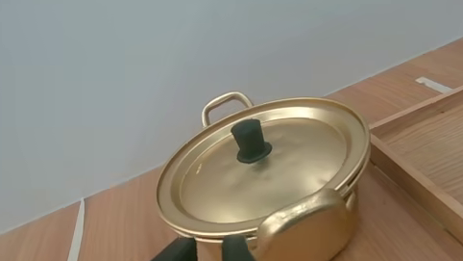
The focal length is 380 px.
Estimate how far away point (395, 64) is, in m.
0.514
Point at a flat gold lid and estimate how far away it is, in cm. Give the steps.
Position in the image: (262, 159)
Edges: (161, 212), (360, 117)
Span in the image = √((360 - 161)² + (212 - 117)²) = 221 px
True span ≈ 16.6 cm
Distance = focal length × true span / span in the image = 380 × 16.6 / 221 = 28.5 cm
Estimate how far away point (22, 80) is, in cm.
40.8
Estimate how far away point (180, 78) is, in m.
0.450
